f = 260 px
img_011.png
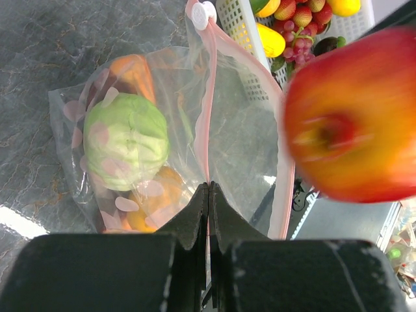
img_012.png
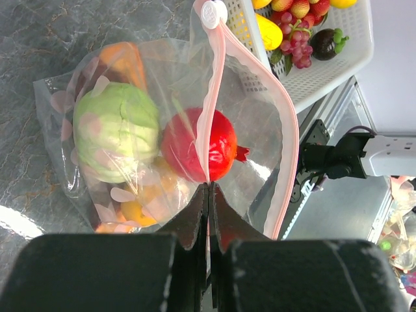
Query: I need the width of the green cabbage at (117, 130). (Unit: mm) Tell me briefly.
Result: Looks like 90 millimetres.
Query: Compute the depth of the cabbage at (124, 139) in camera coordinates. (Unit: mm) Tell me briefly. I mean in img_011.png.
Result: Estimated at 225 millimetres.
